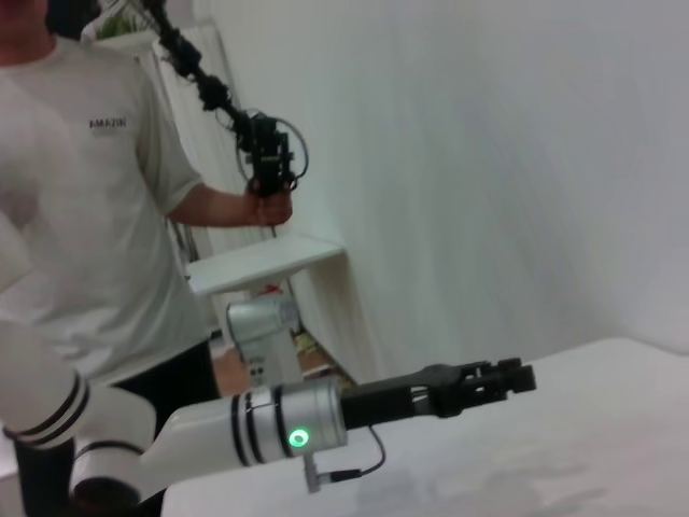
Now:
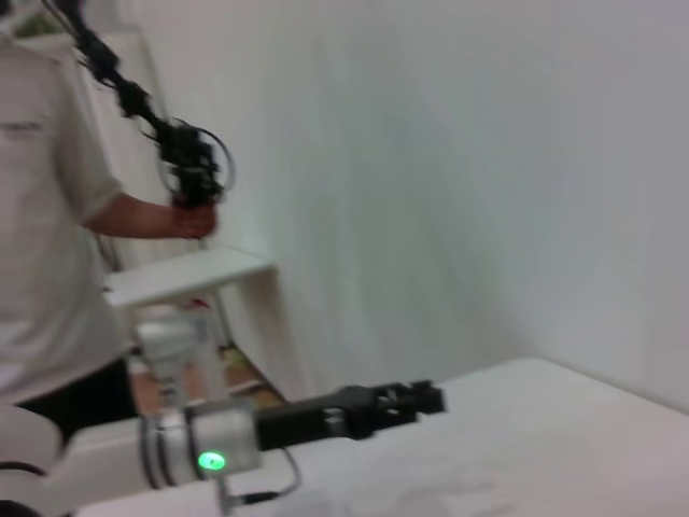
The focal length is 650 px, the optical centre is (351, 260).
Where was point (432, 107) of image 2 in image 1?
[506, 81]
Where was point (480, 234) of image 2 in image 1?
[560, 211]
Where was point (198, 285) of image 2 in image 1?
[273, 272]
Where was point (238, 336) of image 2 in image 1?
[308, 321]
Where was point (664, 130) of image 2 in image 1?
out of view
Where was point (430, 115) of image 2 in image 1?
[504, 90]
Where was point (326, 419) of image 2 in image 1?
[413, 397]
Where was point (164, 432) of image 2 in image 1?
[253, 410]
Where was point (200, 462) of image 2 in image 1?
[288, 439]
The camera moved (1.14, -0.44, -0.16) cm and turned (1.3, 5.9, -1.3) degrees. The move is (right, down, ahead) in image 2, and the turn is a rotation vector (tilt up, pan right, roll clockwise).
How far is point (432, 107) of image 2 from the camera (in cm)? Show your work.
Same point in image 1: (506, 81)
Lens distortion: small
Without the rotation = (506, 81) rotated by (-1.3, -5.9, 1.3) degrees = (440, 103)
Parallax in x = 440 - 432 = 8 px, too small to triangulate
Estimated depth ≈ 96.9 cm
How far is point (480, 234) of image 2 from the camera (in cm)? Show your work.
Same point in image 1: (560, 211)
Lens distortion: small
Without the rotation = (560, 211) rotated by (-1.3, -5.9, 1.3) degrees = (489, 231)
Parallax in x = 489 - 480 = 9 px, too small to triangulate
Estimated depth ≈ 94.4 cm
